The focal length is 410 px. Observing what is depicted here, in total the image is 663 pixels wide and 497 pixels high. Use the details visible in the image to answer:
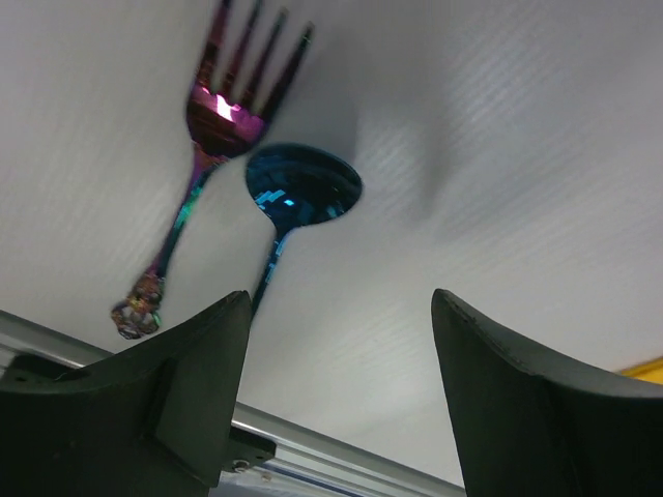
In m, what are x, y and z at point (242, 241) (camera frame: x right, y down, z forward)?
(-0.040, -0.003, 0.171)

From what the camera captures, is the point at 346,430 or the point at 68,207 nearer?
the point at 68,207

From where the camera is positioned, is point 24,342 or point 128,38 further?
point 24,342

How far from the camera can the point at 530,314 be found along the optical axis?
0.644 ft

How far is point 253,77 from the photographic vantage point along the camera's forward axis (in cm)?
12.2

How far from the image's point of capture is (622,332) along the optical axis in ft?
0.667

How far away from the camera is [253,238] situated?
0.170 meters

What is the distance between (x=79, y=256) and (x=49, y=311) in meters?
0.059

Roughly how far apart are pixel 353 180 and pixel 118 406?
0.339 ft

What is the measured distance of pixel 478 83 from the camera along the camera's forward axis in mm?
121

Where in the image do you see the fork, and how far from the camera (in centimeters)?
(233, 103), 12.8 centimeters

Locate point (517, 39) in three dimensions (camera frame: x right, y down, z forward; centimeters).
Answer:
(5.0, -5.8, 11.1)

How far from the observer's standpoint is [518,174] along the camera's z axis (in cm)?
14.2

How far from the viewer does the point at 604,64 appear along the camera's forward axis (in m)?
0.115

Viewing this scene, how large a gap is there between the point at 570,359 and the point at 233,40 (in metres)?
0.119

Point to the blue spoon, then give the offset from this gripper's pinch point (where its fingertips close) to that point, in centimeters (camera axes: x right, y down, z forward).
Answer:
[303, 184], offset (-1.3, -4.2, -0.5)

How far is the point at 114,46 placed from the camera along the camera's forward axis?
0.383 feet

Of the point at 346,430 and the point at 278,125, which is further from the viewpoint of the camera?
the point at 346,430

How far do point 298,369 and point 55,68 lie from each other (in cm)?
18.8
